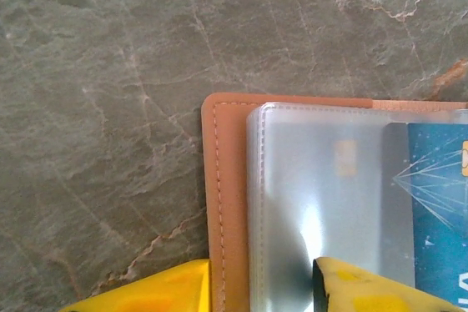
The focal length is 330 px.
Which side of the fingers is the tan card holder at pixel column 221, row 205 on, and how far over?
left: 1.3 cm
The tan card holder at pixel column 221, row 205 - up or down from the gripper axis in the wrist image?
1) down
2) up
2
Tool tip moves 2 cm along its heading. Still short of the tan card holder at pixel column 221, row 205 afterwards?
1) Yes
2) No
2
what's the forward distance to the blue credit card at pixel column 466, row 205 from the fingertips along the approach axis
1.5 cm
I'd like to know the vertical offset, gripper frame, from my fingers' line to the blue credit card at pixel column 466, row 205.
up: 1.5 cm
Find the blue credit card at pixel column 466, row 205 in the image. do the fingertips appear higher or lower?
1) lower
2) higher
1
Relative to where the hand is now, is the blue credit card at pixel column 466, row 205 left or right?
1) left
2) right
2
